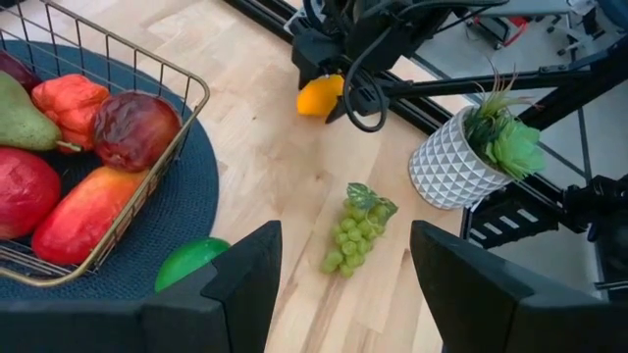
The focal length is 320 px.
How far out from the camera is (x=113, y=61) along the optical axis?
0.43 metres

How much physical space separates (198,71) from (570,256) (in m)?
2.36

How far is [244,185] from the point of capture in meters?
0.42

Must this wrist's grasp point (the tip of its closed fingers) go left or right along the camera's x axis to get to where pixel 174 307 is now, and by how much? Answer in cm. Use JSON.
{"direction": "left", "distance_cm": 2.9}

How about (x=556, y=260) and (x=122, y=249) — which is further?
(x=556, y=260)

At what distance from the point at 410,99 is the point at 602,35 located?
3886mm

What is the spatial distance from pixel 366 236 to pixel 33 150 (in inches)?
14.20

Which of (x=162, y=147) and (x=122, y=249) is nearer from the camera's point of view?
(x=162, y=147)

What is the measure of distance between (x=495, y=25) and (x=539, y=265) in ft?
7.26

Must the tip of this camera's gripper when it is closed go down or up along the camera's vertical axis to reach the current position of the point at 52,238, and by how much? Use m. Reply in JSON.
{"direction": "down", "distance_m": 0.033}

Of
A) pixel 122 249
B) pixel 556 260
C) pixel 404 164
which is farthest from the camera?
pixel 556 260

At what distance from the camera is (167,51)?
1.550 feet

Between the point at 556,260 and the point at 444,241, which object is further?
the point at 556,260

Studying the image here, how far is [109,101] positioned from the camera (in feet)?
0.99

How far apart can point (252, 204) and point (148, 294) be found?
15.4 cm

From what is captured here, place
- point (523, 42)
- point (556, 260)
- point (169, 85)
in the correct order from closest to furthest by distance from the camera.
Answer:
point (169, 85) → point (556, 260) → point (523, 42)

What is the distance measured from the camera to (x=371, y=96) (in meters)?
0.42

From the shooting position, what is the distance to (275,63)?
0.55m

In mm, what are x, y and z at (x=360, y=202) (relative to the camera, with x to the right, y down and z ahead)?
(56, 29, 404)

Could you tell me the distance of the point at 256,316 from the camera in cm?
7.6

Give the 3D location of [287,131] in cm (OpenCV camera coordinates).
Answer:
(-4.4, -7.4, 49.1)

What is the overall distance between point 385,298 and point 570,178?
2651 mm

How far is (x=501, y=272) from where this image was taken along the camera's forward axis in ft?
0.22

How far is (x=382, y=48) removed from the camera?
334mm

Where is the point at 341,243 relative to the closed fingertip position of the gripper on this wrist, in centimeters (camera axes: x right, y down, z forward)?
(2.2, 6.1, 28.6)

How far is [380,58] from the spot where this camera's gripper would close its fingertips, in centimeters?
28.6

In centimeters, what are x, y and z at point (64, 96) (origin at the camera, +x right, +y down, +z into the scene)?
(-24.7, -8.1, 30.8)
